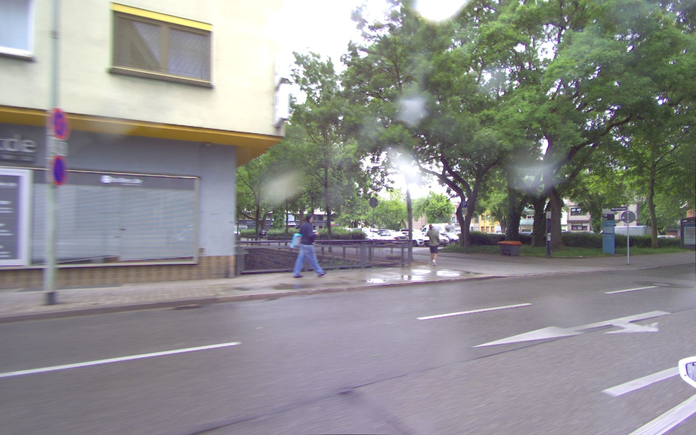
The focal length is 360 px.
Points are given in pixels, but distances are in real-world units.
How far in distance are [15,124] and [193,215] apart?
14.1ft

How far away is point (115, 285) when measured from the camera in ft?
28.1

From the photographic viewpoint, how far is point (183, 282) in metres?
9.25

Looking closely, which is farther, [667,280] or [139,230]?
[667,280]

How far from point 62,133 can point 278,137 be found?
4.67 metres

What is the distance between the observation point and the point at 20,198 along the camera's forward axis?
8.26m

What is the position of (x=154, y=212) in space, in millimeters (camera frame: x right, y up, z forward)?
(-5169, 204, 9428)

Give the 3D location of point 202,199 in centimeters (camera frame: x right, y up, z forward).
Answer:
(-410, 54, 990)

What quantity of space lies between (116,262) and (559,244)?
23.2 metres

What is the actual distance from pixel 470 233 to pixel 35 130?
26430 mm

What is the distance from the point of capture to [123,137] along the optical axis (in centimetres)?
914

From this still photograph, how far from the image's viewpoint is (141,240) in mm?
9290

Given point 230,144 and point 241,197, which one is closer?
point 230,144

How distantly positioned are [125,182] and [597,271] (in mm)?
15862

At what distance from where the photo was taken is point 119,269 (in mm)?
9087

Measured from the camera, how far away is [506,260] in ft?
58.2

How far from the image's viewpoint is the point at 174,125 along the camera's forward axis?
8765 mm

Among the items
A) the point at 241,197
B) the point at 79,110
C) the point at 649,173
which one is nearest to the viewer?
the point at 79,110

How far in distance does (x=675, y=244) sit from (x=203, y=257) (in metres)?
36.5

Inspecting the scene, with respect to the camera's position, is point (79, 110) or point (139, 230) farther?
point (139, 230)

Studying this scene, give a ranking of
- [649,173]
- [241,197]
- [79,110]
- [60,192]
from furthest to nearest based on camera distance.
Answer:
[241,197], [649,173], [60,192], [79,110]

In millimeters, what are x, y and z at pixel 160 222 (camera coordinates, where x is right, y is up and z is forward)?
(-5048, -66, 9476)

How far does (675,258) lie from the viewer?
19484 millimetres
